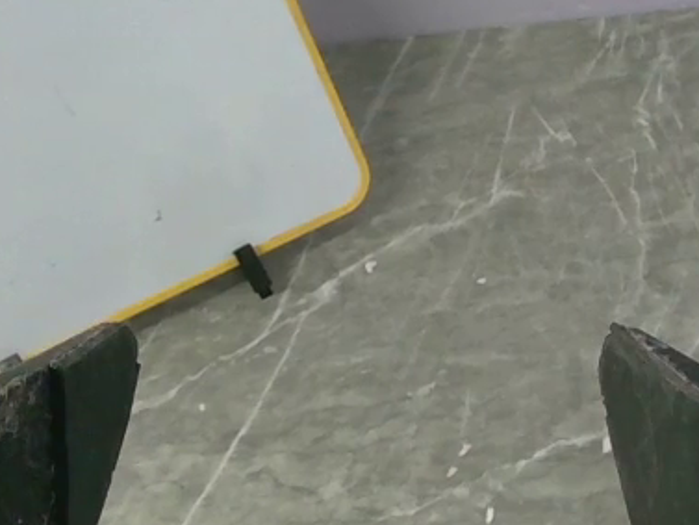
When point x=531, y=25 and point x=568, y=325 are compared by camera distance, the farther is point x=531, y=25.
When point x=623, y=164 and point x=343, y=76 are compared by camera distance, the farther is point x=343, y=76.
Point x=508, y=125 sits 601 mm from the camera.
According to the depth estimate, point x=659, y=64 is 607 mm from the camera.
